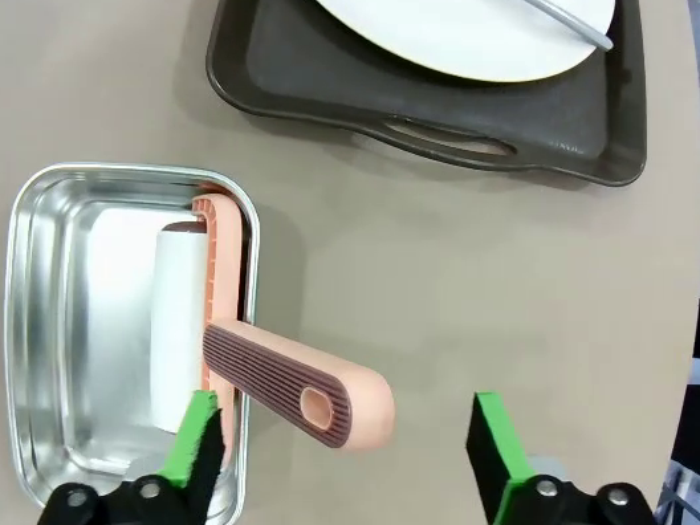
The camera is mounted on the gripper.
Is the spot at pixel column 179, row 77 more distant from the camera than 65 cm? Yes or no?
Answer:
No.
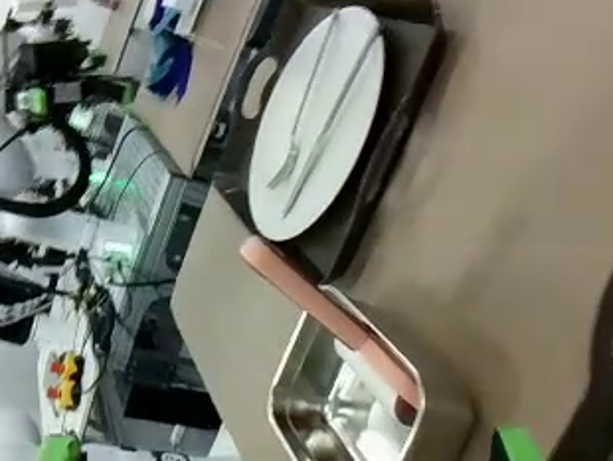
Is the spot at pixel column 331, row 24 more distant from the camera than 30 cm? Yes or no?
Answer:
Yes.
